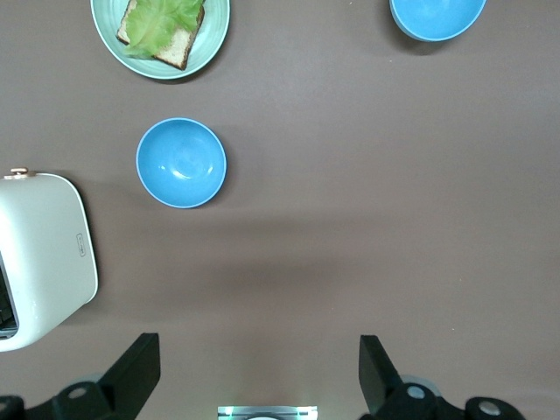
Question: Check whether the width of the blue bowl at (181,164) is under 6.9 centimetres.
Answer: no

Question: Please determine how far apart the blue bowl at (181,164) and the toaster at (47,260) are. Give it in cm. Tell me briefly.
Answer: Roughly 23.2 centimetres in a straight line.

